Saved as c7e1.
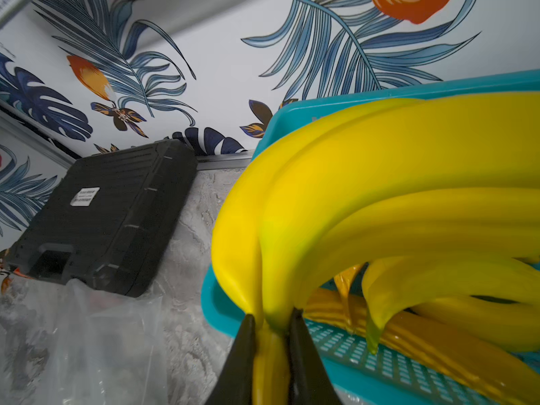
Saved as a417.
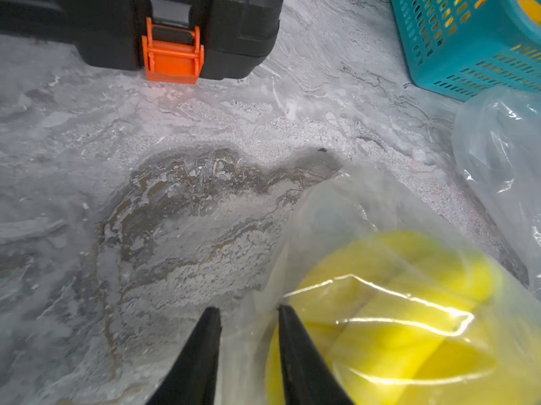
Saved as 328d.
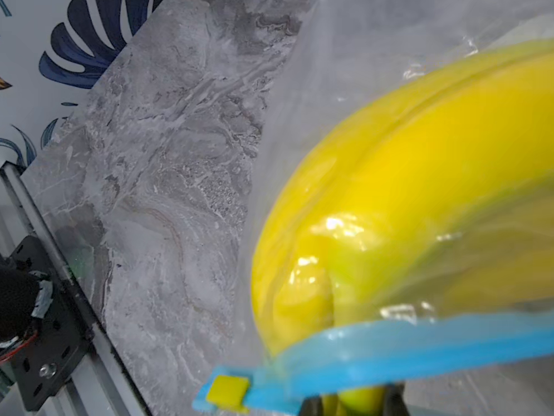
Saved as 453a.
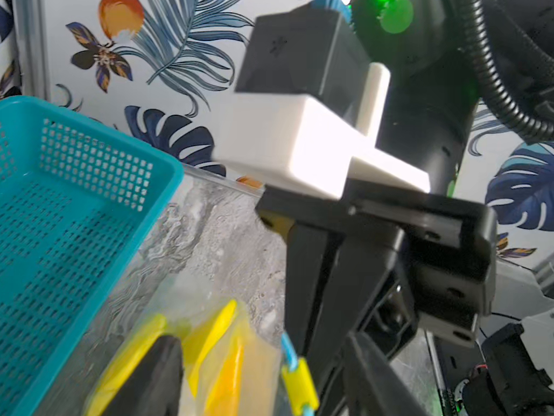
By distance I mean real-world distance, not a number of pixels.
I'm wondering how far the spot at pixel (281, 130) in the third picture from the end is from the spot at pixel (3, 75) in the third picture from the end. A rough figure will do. The direct distance between the spot at pixel (3, 75) in the third picture from the end and the spot at pixel (281, 130) in the third picture from the end works out to 0.19 m.
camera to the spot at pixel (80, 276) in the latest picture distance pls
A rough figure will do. Looking through the camera, the spot at pixel (80, 276) in the latest picture is about 0.46 m away.
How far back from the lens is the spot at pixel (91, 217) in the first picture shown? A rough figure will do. Relative to the camera, the spot at pixel (91, 217) in the first picture shown sits at a depth of 0.42 m.
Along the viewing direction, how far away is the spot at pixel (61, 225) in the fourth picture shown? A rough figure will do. Relative to the camera, the spot at pixel (61, 225) in the fourth picture shown sits at a depth of 0.49 m.
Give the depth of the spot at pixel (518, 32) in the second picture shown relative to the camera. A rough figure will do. The camera depth at the spot at pixel (518, 32) in the second picture shown is 0.21 m.
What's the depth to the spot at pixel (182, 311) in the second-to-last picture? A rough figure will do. The range from the camera to the spot at pixel (182, 311) in the second-to-last picture is 0.34 m.
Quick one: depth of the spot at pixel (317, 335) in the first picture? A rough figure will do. The distance between the lens and the spot at pixel (317, 335) in the first picture is 0.20 m.
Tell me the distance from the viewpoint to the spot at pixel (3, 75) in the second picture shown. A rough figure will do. The spot at pixel (3, 75) in the second picture shown appears at a camera distance of 0.12 m.
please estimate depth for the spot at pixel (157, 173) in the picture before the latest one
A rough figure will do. The spot at pixel (157, 173) in the picture before the latest one sits 0.45 m from the camera.
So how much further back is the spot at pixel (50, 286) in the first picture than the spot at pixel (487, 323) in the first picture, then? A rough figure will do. Along the viewing axis, the spot at pixel (50, 286) in the first picture lies beyond the spot at pixel (487, 323) in the first picture by 0.33 m.
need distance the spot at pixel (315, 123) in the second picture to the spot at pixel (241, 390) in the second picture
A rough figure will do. In the real scene, the spot at pixel (315, 123) in the second picture and the spot at pixel (241, 390) in the second picture are separated by 0.21 m, point to point.
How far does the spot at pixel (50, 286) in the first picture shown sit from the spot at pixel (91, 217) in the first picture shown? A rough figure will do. The segment joining the spot at pixel (91, 217) in the first picture shown and the spot at pixel (50, 286) in the first picture shown has a length of 0.23 m.
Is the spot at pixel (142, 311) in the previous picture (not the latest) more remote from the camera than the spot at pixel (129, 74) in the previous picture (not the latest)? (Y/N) N
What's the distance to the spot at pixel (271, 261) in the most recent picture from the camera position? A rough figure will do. The camera depth at the spot at pixel (271, 261) in the most recent picture is 0.58 m.
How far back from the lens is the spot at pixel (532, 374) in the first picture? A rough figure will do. The spot at pixel (532, 374) in the first picture is at a depth of 0.15 m.
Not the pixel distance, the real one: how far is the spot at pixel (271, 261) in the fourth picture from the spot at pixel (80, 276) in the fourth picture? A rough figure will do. The distance of the spot at pixel (271, 261) in the fourth picture from the spot at pixel (80, 276) in the fourth picture is about 0.26 m.
